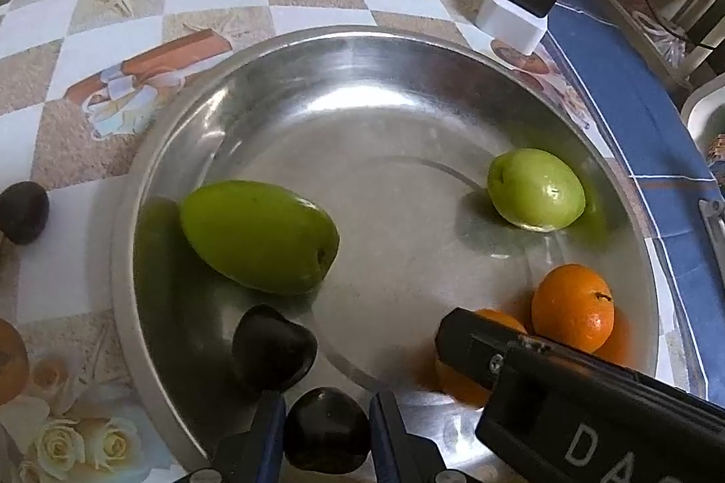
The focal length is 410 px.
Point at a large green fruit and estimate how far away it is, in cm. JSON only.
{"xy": [259, 236], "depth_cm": 13.2}
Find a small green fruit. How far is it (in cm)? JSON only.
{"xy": [535, 189], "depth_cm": 15.8}
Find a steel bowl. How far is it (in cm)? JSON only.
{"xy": [382, 33], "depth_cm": 16.9}
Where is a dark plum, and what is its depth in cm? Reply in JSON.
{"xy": [20, 213], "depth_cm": 13.3}
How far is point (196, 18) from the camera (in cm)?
19.9
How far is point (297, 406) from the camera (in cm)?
12.3
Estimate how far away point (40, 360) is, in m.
0.134
